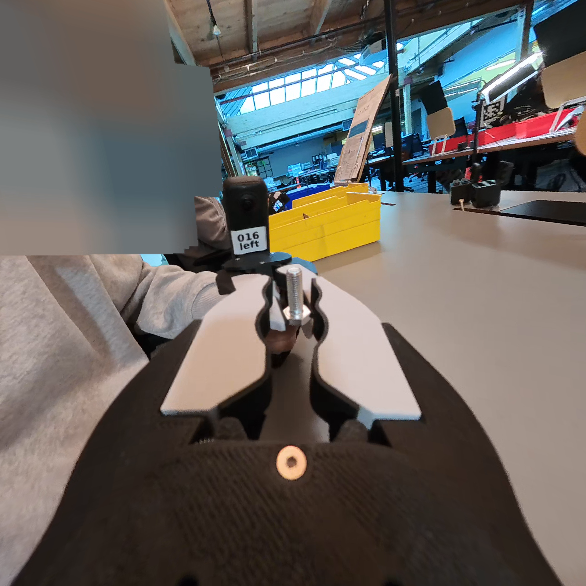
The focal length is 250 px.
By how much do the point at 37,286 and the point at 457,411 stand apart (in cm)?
31.7

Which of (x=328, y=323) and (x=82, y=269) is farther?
(x=82, y=269)

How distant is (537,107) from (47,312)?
10.138 ft

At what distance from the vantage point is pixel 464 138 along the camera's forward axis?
8.119 ft

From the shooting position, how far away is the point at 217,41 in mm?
4318

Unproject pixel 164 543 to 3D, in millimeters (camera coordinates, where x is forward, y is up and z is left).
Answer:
(40, -41, 21)

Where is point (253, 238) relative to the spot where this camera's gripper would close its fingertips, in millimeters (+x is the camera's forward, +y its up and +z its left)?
(132, 54, 45)

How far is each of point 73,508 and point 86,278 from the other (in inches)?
12.13

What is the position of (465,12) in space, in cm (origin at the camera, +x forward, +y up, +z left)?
(499.4, 568.8, -350.6)

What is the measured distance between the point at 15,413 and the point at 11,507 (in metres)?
0.058

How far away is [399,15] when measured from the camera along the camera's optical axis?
4926 mm

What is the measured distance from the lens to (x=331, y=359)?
0.262ft

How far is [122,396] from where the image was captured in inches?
2.63

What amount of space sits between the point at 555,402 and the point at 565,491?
6.5 centimetres

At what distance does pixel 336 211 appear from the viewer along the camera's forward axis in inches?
20.90

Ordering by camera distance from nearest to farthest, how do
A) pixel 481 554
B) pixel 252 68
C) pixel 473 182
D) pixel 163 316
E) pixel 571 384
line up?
pixel 481 554 → pixel 571 384 → pixel 163 316 → pixel 473 182 → pixel 252 68

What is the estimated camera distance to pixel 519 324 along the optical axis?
25.3 centimetres

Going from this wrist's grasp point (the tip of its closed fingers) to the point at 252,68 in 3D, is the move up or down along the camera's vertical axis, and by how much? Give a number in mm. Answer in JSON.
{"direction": "up", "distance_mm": 4426}

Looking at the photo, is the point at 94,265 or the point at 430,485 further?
the point at 94,265

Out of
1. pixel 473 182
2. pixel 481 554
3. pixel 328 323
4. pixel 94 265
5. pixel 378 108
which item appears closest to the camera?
pixel 481 554

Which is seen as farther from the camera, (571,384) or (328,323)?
(571,384)

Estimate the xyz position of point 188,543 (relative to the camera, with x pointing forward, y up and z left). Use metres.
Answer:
(0.040, -0.041, 0.017)

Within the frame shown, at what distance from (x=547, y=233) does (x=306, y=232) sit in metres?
0.417

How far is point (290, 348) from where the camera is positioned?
270 millimetres

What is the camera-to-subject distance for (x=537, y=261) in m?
0.344

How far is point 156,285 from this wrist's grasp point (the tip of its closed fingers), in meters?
0.305

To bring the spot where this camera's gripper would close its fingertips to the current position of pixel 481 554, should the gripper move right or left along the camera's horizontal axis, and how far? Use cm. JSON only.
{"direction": "right", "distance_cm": 3.1}
